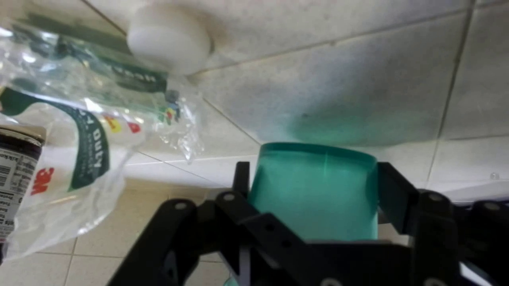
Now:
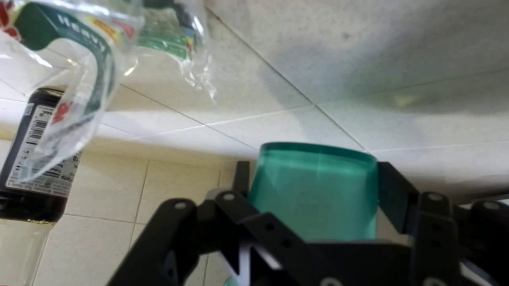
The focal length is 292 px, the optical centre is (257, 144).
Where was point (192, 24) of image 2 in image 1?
[178, 102]
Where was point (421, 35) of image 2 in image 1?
[362, 120]
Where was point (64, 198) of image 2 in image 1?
[5, 244]
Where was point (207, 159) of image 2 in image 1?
[156, 186]
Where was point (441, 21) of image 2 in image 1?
[377, 114]
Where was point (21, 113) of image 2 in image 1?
out of view
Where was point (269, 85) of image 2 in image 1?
[235, 139]
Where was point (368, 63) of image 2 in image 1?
[321, 132]
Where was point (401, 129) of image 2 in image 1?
hidden
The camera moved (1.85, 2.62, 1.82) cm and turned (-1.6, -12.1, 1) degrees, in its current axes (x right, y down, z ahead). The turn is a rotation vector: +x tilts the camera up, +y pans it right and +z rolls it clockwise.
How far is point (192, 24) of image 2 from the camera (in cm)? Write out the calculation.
Match in image 1: (178, 102)
Lens distortion: small
Corrected for the turn = (178, 102) rotated by (1.6, 12.1, -1) degrees = (241, 96)
Shift in y = 96 - 24 = 72 px
Pixels from centre = 96 - 144 = -48 px
Depth = (focal length * move down - pixels from centre * move ahead) / shift = (292 * 2.62 - (-48) * 1.82) / 72 = (765.04 - (-87.36)) / 72 = 852.4 / 72 = 11.8 cm
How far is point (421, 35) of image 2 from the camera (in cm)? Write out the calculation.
Match in image 1: (362, 120)
Lens distortion: small
Corrected for the turn = (362, 120) rotated by (1.6, 12.1, -1) degrees = (438, 106)
Shift in y = 106 - 35 = 71 px
Pixels from centre = 106 - 144 = -38 px
Depth = (focal length * move down - pixels from centre * move ahead) / shift = (292 * 2.62 - (-38) * 1.82) / 71 = (765.04 - (-69.16)) / 71 = 834.2 / 71 = 11.7 cm
